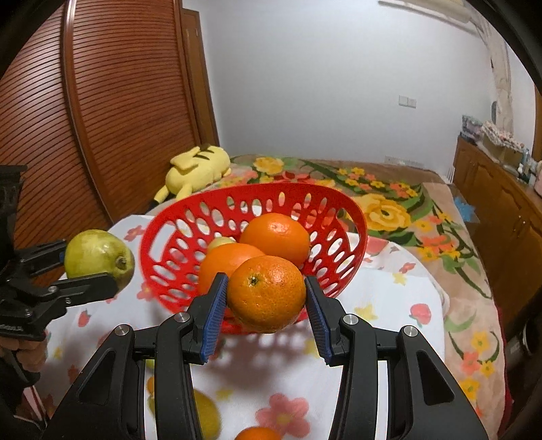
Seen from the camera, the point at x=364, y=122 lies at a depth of 159.0 centimetres.
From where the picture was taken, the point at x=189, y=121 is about 108.9 centimetres away.
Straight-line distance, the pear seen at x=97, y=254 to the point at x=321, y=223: 25.5 centimetres.
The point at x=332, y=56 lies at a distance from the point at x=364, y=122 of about 68.4 centimetres.
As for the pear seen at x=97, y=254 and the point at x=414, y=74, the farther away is the point at x=414, y=74.
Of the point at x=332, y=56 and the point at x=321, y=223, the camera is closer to the point at x=321, y=223.
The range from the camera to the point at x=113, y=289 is 10.9 centimetres.
